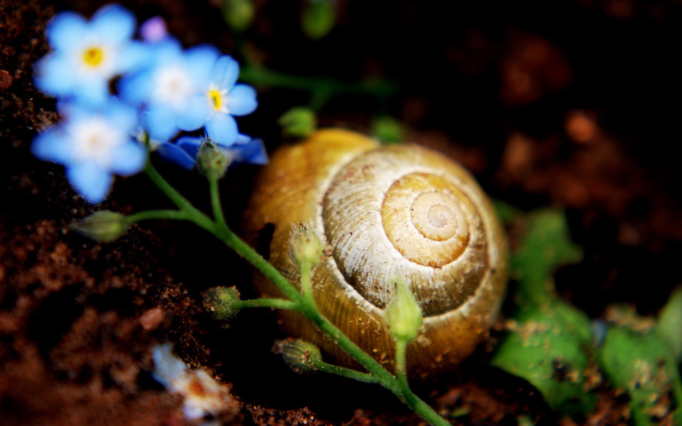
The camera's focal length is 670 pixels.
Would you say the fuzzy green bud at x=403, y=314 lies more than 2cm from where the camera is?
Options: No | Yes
Yes
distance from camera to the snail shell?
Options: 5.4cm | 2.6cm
5.4cm
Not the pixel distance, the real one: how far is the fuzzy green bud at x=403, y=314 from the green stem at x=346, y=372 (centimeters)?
0.7cm.
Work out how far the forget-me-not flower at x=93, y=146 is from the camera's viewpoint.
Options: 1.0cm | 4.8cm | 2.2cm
4.8cm
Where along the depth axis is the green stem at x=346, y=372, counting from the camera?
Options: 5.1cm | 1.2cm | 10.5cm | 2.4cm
5.1cm
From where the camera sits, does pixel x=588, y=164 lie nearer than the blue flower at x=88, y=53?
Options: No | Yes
No
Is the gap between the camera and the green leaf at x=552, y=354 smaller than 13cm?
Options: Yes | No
Yes
